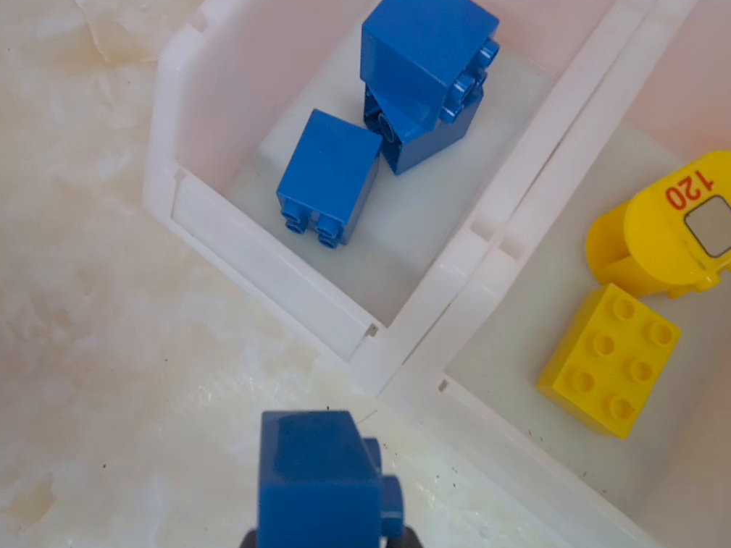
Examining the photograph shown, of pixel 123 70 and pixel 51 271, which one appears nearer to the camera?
pixel 51 271

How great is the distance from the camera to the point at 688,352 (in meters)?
0.22

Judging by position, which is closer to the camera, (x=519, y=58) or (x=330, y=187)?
(x=330, y=187)

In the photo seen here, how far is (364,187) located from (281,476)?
0.463ft

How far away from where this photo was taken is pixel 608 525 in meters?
0.17

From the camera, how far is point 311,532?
0.07 m

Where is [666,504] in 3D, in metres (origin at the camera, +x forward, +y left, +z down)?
(0.197, -0.114, 0.083)

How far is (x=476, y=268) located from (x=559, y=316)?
94mm

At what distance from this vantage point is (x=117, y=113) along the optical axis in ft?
0.77

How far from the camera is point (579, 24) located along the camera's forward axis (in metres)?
0.21

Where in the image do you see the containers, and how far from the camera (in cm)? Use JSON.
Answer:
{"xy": [377, 344], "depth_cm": 17.2}

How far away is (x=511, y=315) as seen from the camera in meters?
0.22

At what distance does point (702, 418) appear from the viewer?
0.685 feet

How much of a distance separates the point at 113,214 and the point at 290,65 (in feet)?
0.35

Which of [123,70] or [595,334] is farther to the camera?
[123,70]

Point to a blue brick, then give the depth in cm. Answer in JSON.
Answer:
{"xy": [314, 465], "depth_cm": 8.0}

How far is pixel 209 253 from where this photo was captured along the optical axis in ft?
0.62

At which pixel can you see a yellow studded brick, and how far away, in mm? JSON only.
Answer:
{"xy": [609, 360], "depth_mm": 199}

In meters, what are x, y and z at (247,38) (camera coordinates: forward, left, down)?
(0.176, 0.044, -0.081)

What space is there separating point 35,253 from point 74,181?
1.46 inches
